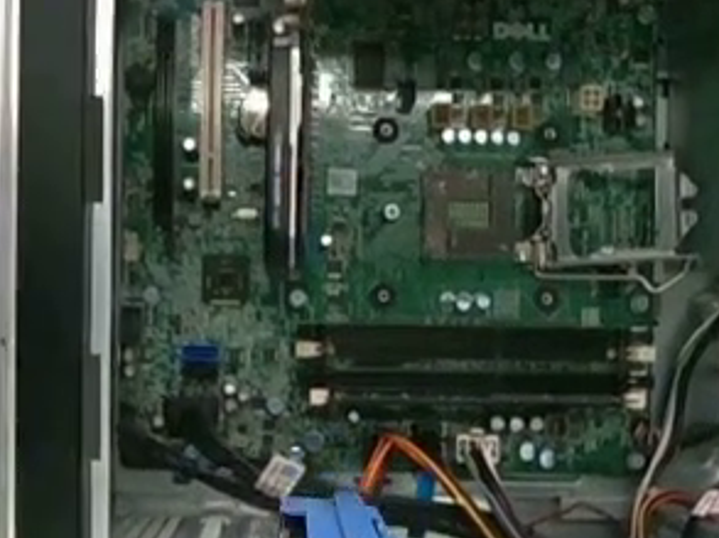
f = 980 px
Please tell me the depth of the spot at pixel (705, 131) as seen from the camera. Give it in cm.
I'd estimate 43.4 centimetres.
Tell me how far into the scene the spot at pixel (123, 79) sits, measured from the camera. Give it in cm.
Roughly 44.4 centimetres.
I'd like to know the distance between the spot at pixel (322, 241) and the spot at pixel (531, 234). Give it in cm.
Approximately 9.6 centimetres.
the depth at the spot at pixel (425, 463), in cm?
It's roughly 40.1 centimetres from the lens.
